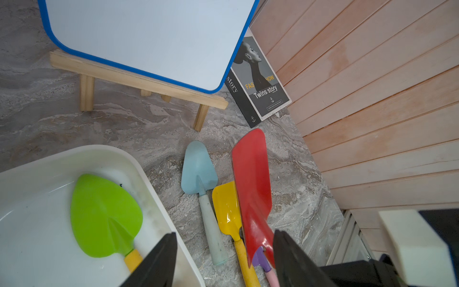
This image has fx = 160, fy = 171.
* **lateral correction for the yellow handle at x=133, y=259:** Left.
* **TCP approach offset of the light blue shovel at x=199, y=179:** 7 inches.
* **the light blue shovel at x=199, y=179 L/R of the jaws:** Left.
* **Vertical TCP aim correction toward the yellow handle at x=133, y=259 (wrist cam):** Down.
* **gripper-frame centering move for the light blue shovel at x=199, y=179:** Left 2 inches, down 4 inches.
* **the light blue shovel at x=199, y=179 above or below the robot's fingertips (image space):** Above.
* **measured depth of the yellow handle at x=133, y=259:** 8 inches.
